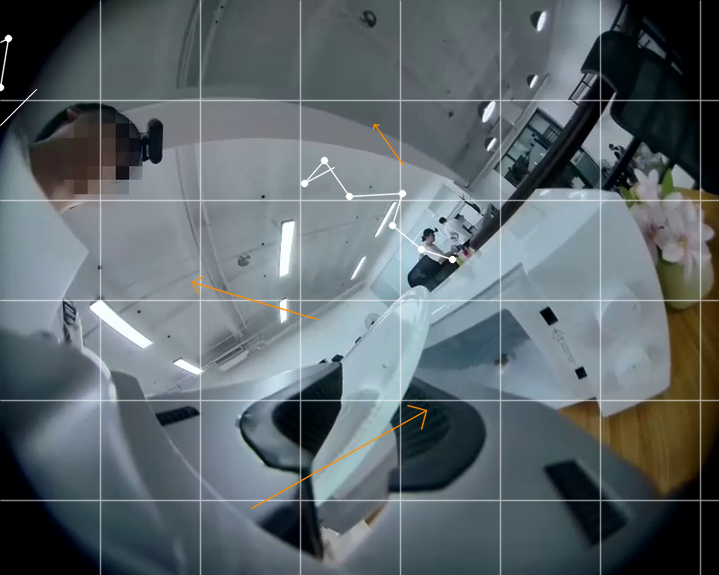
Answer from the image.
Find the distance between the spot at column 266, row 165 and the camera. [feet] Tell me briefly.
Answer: Around 6.0 ft.
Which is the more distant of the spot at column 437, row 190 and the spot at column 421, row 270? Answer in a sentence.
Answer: That would be the spot at column 437, row 190.
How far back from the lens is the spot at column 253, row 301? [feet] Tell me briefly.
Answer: Somewhere near 11.4 ft.
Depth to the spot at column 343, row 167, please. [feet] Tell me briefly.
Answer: Roughly 8.7 ft.
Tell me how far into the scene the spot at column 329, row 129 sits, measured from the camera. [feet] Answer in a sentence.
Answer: That's 2.9 ft.
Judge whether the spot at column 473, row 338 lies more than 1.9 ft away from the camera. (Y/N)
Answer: N
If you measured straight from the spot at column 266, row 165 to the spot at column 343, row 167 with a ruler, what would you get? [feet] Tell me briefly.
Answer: Approximately 4.4 ft.
